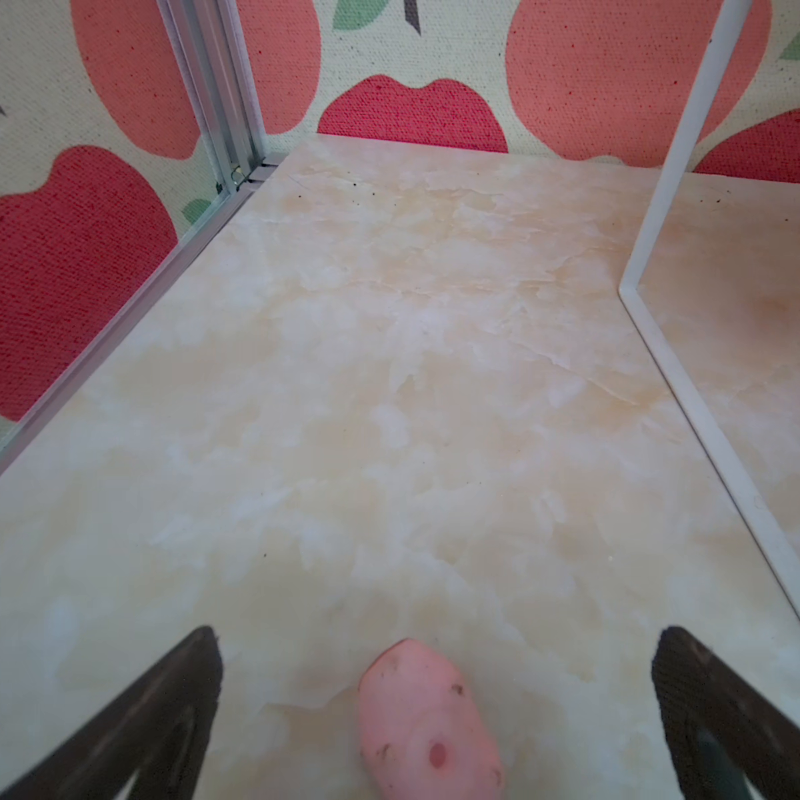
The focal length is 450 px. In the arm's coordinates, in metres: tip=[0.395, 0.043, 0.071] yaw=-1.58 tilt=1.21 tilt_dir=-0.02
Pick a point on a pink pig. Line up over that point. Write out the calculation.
Pink pig: at (425, 727)
Where the gripper would land: (438, 685)
Gap right in the image: about -0.004 m
Gap up in the image: about -0.008 m
Image right, in the arm's axes = (cos(yaw), sin(yaw)) = (cos(-1.58), sin(-1.58)) = (-0.009, -1.000)
Image up, in the arm's axes = (-sin(yaw), cos(yaw)) = (1.000, -0.009)
Move = gap right * image right + gap up * image up = -0.004 * (-0.009, -1.000) + (-0.008) * (1.000, -0.009) = (-0.008, 0.004) m
Goal = tip + move = (0.395, 0.043) + (-0.008, 0.004) = (0.387, 0.047) m
Length of the move = sqrt((-0.008)^2 + 0.004^2) = 0.009 m
Lined up already (within 0.02 m)? 0.009 < 0.02, so yes
